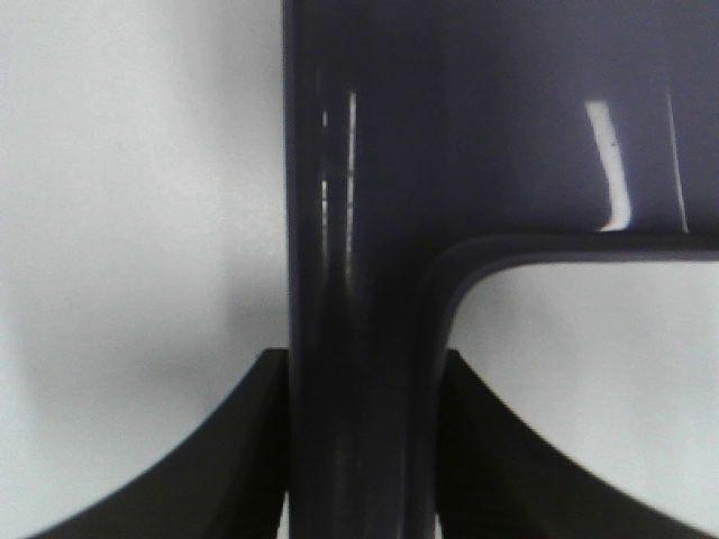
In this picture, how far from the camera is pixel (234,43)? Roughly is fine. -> 13 cm
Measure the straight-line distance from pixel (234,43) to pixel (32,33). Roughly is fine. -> 5 cm
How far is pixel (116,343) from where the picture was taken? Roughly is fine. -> 14 cm
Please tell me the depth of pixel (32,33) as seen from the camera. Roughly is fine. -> 13 cm
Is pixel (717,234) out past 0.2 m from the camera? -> no
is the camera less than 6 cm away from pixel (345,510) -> no
